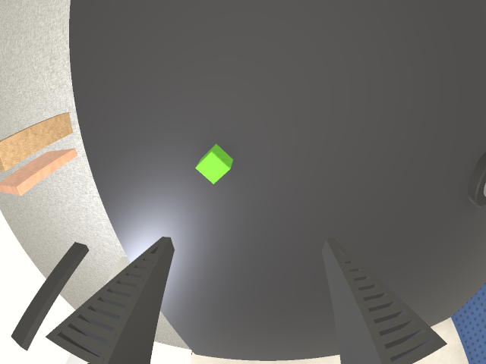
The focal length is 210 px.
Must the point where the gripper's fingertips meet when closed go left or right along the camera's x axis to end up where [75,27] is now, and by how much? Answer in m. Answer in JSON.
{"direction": "left", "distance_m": 0.178}

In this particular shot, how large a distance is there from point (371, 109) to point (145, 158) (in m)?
0.219

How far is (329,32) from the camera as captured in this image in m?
0.126

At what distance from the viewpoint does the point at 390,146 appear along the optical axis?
0.167m

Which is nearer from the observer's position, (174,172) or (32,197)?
(174,172)

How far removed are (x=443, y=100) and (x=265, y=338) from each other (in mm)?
561

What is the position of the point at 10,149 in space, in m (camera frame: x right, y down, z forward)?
(-1.264, -0.175, 0.602)

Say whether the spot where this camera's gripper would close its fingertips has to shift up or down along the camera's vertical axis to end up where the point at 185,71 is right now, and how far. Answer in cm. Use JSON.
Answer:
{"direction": "up", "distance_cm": 12.4}

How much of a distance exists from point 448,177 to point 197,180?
0.309m

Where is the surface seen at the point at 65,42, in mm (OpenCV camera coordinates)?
(-1190, -935, 799)

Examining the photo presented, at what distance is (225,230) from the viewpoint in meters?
0.230

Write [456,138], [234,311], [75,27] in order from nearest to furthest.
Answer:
[75,27], [456,138], [234,311]

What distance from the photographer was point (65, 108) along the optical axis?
3.381 ft

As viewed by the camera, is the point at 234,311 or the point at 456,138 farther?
the point at 234,311

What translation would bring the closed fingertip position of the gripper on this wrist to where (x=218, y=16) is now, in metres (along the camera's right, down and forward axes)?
(-0.022, -0.163, 0.029)

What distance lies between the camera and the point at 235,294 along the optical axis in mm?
298

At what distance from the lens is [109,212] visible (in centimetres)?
23.5

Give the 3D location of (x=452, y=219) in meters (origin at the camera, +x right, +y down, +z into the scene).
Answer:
(0.330, 0.059, 0.203)

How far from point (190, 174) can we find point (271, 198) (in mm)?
84

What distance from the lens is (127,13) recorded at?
123 millimetres

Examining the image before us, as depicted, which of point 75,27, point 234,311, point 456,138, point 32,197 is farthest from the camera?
point 32,197

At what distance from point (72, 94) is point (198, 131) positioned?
1.483 metres

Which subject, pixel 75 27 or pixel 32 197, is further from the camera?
pixel 32 197

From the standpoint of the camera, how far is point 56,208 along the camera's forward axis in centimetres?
153.0

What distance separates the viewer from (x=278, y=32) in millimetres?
131

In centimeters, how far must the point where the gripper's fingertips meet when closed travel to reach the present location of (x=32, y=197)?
283.2

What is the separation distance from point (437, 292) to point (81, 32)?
824 mm
